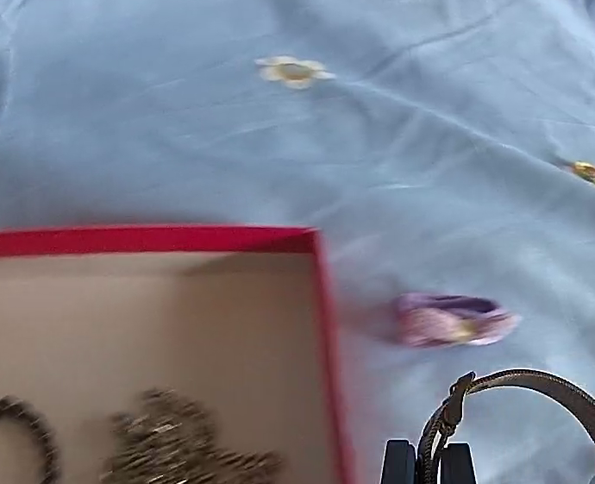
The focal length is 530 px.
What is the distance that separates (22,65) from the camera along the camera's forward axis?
32.4 cm

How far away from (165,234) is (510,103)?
0.848 ft

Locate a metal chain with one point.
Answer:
[174,455]

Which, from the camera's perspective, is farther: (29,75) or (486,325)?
(29,75)

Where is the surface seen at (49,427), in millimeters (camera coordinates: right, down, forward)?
(-100, 66, 182)

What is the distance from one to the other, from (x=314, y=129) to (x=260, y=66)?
0.075 metres

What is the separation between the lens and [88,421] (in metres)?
0.186

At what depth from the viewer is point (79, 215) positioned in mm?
244

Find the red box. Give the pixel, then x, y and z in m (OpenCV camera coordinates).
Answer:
(320,309), at (0.009, 0.026, 0.208)

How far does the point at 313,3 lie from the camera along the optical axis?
1.204ft

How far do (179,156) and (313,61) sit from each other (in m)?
0.128

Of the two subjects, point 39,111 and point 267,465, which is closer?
point 267,465

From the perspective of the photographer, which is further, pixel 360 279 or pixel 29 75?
pixel 29 75

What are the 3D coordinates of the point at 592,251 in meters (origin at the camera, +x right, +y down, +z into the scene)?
(0.157, 0.002, 0.255)

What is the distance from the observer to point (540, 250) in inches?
9.87

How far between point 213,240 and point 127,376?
6.8 cm

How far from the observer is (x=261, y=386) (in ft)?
0.663

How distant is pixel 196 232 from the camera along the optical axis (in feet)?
0.741

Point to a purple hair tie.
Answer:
(450, 317)

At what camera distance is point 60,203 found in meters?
0.249
